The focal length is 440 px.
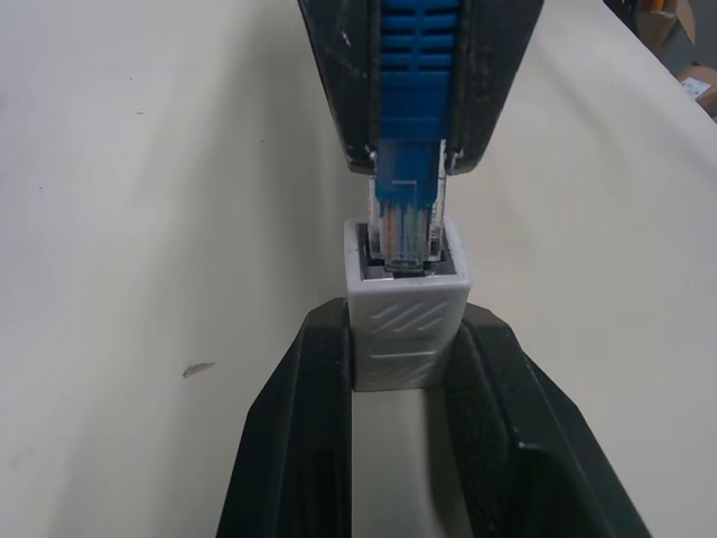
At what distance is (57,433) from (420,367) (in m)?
0.074

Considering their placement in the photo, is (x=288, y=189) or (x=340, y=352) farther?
(x=288, y=189)

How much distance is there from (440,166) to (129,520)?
8.1 centimetres

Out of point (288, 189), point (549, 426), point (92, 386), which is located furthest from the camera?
point (288, 189)

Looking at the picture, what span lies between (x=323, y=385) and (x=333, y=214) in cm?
6.4

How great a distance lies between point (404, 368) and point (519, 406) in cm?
2.8

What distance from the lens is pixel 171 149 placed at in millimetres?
140

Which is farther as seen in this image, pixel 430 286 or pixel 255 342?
pixel 255 342

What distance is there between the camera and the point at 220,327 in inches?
3.96

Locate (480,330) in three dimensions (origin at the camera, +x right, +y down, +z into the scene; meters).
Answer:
(0.021, 0.010, 0.077)

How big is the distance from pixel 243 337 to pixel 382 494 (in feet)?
0.144

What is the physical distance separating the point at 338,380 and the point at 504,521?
1.20 inches

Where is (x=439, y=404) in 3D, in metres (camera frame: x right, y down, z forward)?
(0.017, 0.028, 0.091)

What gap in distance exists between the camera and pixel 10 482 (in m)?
0.082

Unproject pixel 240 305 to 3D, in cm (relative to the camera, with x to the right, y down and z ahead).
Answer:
(-2.8, 0.8, 10.4)

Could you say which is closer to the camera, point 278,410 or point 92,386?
point 278,410

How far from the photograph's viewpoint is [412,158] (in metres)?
0.065

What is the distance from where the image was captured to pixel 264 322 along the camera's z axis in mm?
101

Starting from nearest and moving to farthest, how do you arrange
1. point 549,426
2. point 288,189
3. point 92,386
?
point 549,426, point 92,386, point 288,189

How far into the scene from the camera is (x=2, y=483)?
0.082 meters

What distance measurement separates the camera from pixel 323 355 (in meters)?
0.072

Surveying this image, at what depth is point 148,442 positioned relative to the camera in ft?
0.282

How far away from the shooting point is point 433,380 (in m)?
0.091
